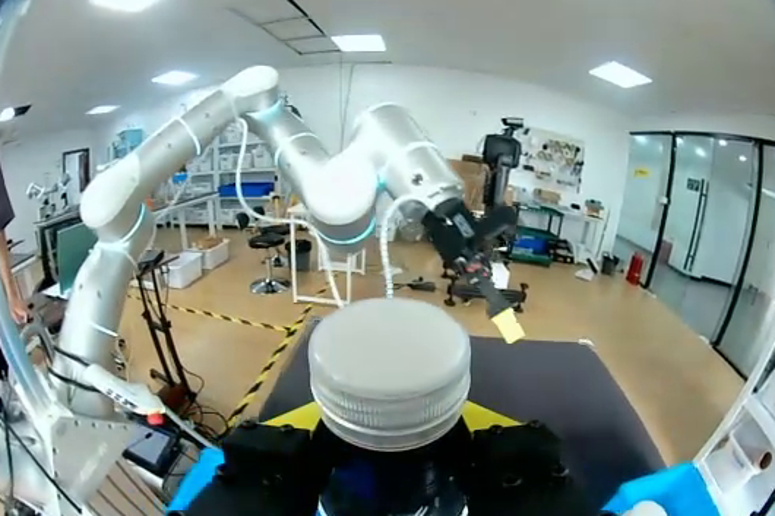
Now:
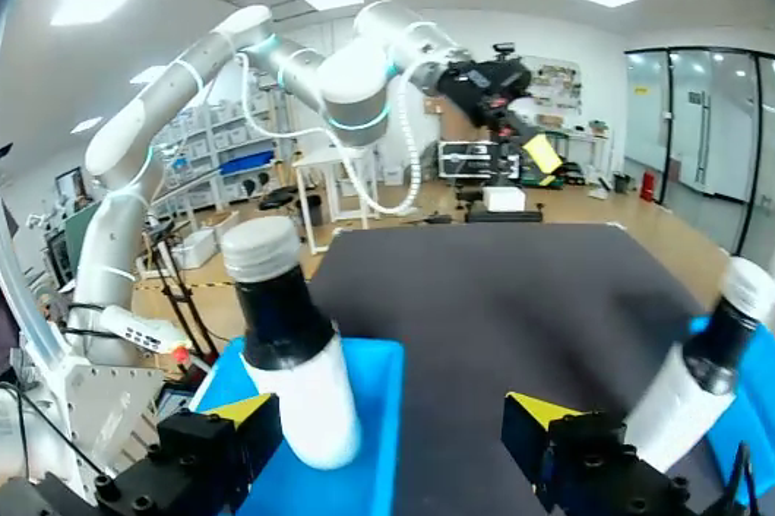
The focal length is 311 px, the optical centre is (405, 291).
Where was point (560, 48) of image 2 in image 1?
[568, 125]
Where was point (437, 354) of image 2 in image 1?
hidden
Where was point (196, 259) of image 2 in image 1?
[181, 280]
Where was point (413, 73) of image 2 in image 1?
[400, 204]
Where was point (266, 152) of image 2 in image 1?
[267, 183]
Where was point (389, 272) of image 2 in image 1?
hidden
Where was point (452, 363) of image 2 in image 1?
hidden
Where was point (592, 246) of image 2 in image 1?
[555, 370]
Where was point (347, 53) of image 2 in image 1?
[340, 164]
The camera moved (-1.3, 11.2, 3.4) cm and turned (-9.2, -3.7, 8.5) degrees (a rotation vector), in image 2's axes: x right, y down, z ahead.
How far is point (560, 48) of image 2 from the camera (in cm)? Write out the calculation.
In image 1: (568, 125)
Lens distortion: too large to triangulate
Depth by eye ≈ 301.8 cm
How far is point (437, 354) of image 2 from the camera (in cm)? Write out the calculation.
In image 1: hidden, so can't triangulate
Depth by eye ≈ 34.5 cm
